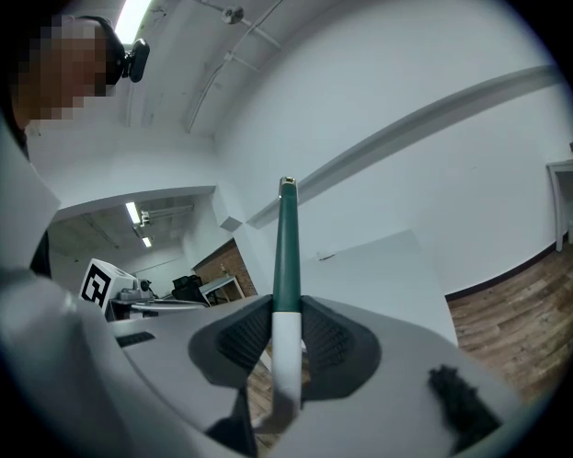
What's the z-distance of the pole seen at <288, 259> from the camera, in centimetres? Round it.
11 cm
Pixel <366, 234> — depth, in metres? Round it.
1.06 m
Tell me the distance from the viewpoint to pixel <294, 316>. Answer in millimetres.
96 mm
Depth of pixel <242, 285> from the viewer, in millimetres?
2617 mm
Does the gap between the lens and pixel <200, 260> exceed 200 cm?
yes
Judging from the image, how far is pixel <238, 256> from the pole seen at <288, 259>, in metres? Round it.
2.54 m
